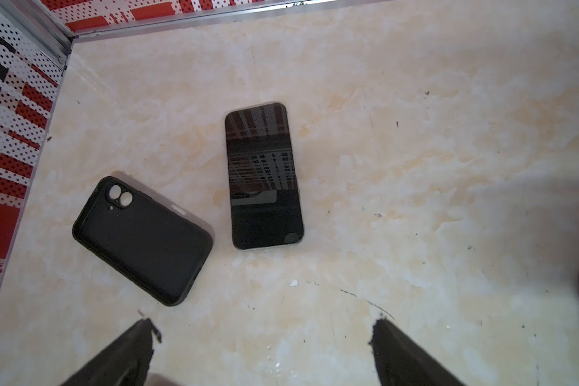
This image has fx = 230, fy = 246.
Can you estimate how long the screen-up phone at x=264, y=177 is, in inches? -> 5.7 inches
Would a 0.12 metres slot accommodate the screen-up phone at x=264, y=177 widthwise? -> yep
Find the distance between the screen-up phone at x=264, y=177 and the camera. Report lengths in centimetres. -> 23.6 centimetres
